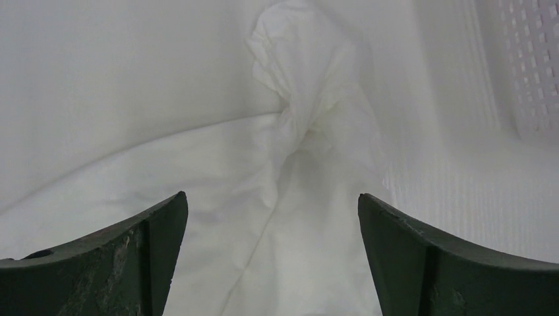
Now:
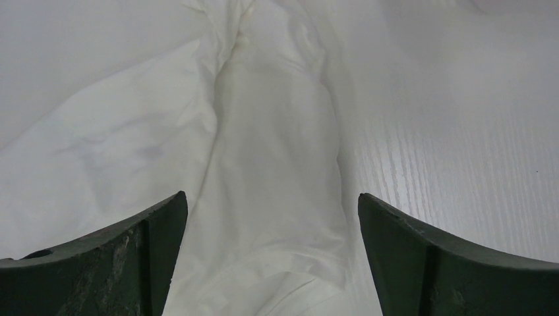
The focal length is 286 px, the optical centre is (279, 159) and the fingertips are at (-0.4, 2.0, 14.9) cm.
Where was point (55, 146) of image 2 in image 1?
[101, 196]
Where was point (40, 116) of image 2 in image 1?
[89, 163]
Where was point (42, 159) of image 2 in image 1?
[84, 207]
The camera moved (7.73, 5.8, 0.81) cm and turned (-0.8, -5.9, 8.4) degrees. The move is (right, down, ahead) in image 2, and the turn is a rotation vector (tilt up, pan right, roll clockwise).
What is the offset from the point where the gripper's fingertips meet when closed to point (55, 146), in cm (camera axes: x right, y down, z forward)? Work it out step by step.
Same point in image 1: (101, 196)
Lens distortion: small
Without the rotation = (101, 196) rotated by (0.8, 5.9, -8.4) degrees = (146, 212)
Parallax in x = 146 - 55 = 91 px
Pixels from centre = 146 - 279 = -133 px
Depth = (focal length * move right - pixels from centre * move ahead) / parallax = (286 * 7.73 - (-133) * 0.81) / 91 = (2210.78 - (-107.73)) / 91 = 2318.51 / 91 = 25.5 cm
Right of the camera: about -20.4 cm
Down from the camera: about -1.2 cm
From the fingertips = (right, down, depth) - fingertips = (-20.4, -1.2, 25.5) - (-0.4, 2.0, 14.9) = (-20.0, -3.2, 10.6) cm
Between the fingers? no
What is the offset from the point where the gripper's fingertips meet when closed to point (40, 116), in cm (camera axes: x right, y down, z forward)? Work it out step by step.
Same point in image 1: (89, 163)
Lens distortion: small
Without the rotation = (89, 163) rotated by (0.8, 5.9, -8.4) degrees = (131, 183)
Parallax in x = 131 - 40 = 91 px
Pixels from centre = 131 - 279 = -148 px
Depth = (focal length * move right - pixels from centre * move ahead) / parallax = (286 * 7.73 - (-148) * 0.81) / 91 = (2210.78 - (-119.88)) / 91 = 2330.66 / 91 = 25.6 cm
Right of the camera: about -21.8 cm
Down from the camera: about -3.9 cm
From the fingertips = (right, down, depth) - fingertips = (-21.8, -3.9, 25.6) - (-0.4, 2.0, 14.9) = (-21.4, -5.9, 10.7) cm
Between the fingers? no
